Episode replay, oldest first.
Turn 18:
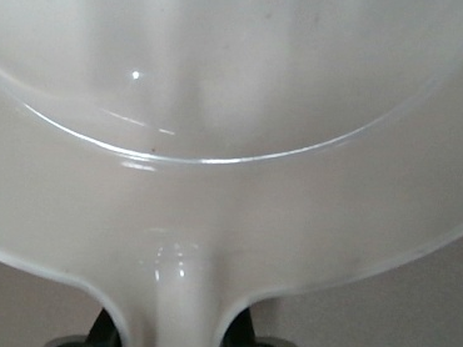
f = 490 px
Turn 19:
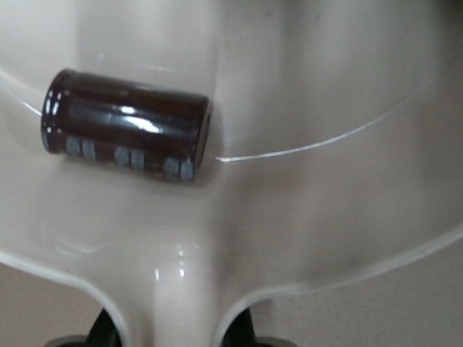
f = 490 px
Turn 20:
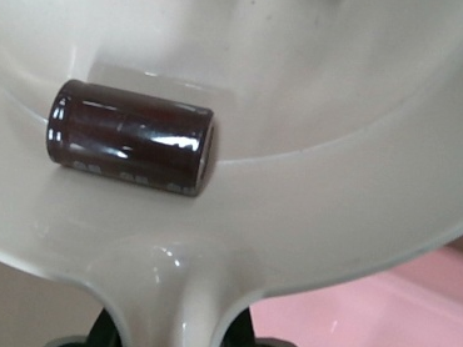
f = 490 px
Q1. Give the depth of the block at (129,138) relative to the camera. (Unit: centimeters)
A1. 16.3

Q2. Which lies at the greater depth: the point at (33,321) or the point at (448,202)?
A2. point at (33,321)

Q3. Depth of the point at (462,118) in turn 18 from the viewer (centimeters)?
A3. 15.6

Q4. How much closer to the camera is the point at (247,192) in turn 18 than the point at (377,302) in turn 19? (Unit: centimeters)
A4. 2.8

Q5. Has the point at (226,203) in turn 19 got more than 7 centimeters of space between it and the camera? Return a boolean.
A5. True

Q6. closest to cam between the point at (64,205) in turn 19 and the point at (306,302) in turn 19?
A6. point at (64,205) in turn 19

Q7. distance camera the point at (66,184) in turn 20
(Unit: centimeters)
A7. 16.7

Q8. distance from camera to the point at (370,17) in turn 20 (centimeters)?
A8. 17.0

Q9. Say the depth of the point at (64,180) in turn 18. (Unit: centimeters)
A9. 16.9

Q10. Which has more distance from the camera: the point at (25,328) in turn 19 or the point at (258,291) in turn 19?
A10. point at (25,328) in turn 19

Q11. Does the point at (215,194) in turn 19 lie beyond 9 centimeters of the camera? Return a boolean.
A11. True

